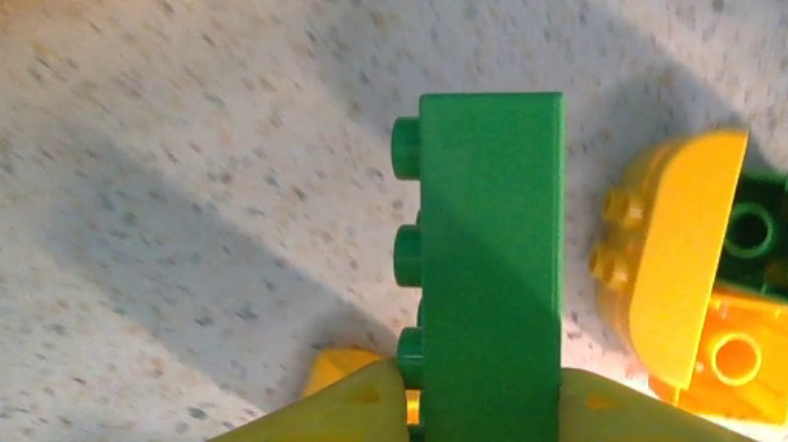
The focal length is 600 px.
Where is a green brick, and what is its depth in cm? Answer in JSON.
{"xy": [484, 154], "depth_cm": 8.0}
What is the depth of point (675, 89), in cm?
17.3
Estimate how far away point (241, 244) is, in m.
0.168
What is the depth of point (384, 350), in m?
0.171
